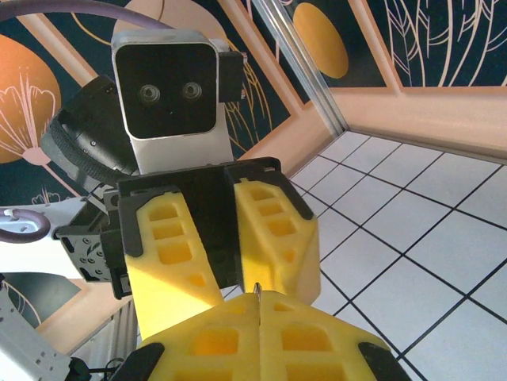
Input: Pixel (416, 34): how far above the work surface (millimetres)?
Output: approx. 203 mm
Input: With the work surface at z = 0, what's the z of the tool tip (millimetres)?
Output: approx. 306 mm
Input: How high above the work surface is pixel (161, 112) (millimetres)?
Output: approx. 360 mm
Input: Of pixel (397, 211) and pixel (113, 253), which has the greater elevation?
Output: pixel (113, 253)
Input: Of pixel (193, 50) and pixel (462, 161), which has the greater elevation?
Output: pixel (193, 50)
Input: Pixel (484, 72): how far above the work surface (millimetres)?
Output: approx. 134 mm
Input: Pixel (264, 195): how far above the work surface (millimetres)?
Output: approx. 307 mm
